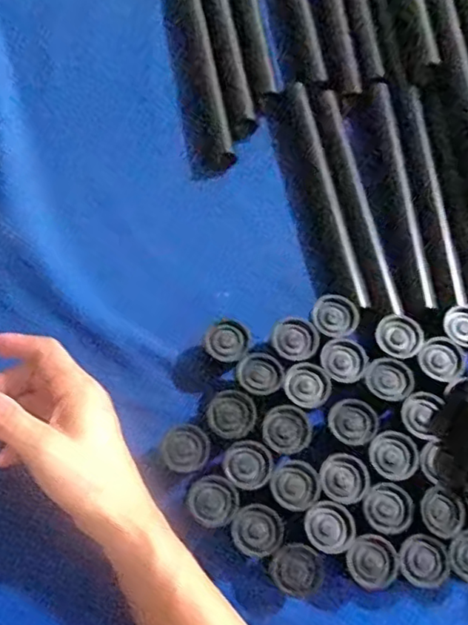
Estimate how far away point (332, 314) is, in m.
0.454
